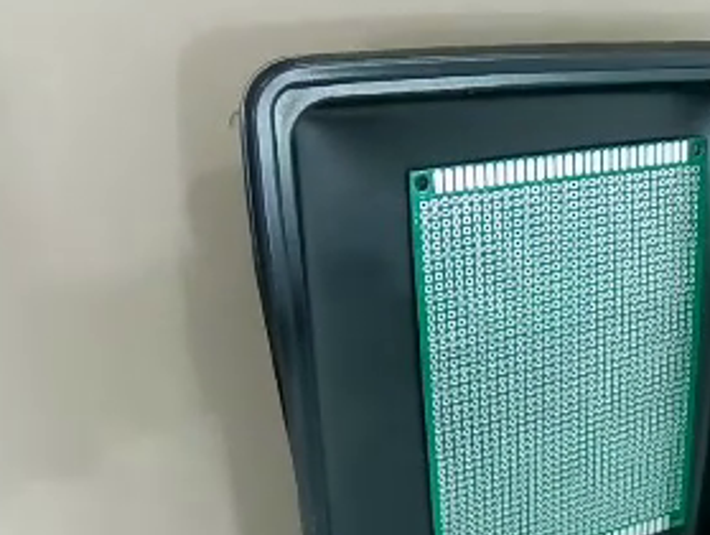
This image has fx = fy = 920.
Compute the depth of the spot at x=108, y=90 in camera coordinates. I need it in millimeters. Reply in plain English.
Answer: From where the picture was taken, the spot at x=108, y=90 is about 181 mm away.
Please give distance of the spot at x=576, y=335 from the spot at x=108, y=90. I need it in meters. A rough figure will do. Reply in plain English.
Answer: Measured point to point, the spot at x=576, y=335 and the spot at x=108, y=90 are 0.13 m apart.
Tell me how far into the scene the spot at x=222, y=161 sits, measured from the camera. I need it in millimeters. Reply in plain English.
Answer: The spot at x=222, y=161 has a depth from the camera of 192 mm.
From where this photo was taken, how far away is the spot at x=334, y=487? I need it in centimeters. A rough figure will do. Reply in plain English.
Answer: Looking through the camera, the spot at x=334, y=487 is about 22 cm away.
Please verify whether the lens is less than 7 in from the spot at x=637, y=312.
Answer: No
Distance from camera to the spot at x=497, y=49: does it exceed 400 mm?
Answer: No
